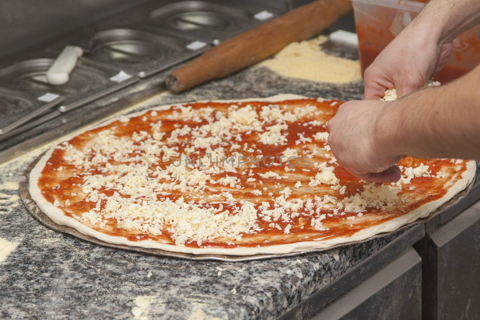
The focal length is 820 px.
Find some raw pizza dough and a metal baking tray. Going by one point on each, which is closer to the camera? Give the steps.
Raw pizza dough: at (227, 188), depth: about 105.2 cm
Metal baking tray: at (203, 256), depth: about 92.8 cm
Comparison: 92.8 < 105.2
Answer: metal baking tray
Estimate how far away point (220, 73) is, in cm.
136.2
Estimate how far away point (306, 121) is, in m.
1.209
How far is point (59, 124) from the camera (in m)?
1.225
